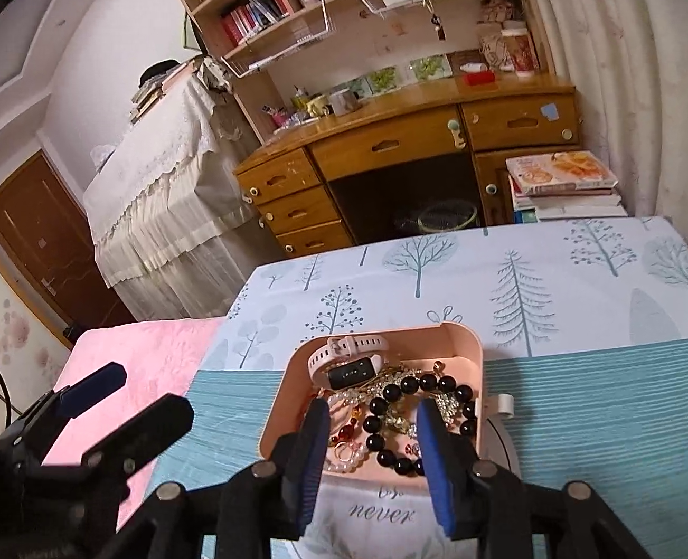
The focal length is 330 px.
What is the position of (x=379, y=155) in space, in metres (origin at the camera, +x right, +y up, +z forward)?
(0.104, 0.392, 0.963)

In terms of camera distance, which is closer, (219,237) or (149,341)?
(149,341)

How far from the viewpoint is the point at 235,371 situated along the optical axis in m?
0.393

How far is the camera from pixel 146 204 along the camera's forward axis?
1374 mm

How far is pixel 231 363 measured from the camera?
0.410 meters

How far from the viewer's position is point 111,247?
1.662 metres

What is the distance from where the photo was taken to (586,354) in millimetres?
212

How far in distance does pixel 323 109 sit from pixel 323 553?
56.35 inches

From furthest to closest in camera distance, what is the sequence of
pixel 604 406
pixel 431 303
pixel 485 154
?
pixel 485 154 > pixel 431 303 > pixel 604 406

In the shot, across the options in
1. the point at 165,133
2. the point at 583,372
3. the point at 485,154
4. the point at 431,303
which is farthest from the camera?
the point at 165,133

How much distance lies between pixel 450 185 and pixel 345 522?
4.231 feet

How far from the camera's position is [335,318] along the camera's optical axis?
0.384 m

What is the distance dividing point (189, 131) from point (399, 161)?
2.846 ft

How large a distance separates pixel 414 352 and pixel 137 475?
0.673m

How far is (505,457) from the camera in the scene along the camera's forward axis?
188mm

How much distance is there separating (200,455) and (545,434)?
0.360m

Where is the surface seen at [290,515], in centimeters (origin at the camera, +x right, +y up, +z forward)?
(-1.4, -5.3, 5.9)

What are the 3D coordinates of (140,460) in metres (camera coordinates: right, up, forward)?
(-0.076, -0.061, 0.086)

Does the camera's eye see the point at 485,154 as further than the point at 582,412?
Yes

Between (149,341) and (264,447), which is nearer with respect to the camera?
(264,447)

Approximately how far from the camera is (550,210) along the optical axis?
60.8cm

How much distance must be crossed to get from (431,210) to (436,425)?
1.271 m

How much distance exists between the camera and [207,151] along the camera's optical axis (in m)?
1.174
